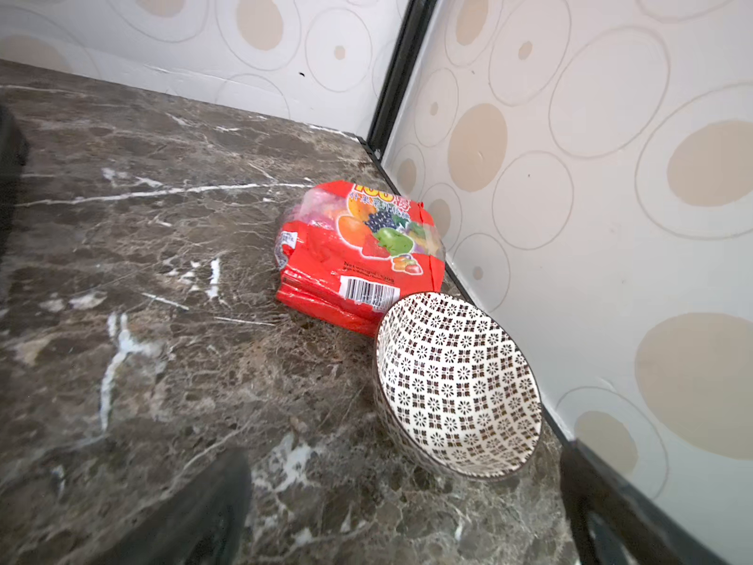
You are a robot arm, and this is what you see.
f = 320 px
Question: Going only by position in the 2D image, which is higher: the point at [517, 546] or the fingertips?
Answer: the fingertips

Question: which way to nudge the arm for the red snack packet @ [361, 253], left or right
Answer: left

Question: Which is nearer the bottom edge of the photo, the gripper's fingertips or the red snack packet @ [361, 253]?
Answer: the gripper's fingertips

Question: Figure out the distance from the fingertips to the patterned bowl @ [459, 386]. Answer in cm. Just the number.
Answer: 16

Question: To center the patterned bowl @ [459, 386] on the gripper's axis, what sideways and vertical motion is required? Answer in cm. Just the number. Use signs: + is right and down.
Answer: [4, 9]

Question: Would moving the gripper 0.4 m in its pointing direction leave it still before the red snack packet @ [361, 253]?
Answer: no

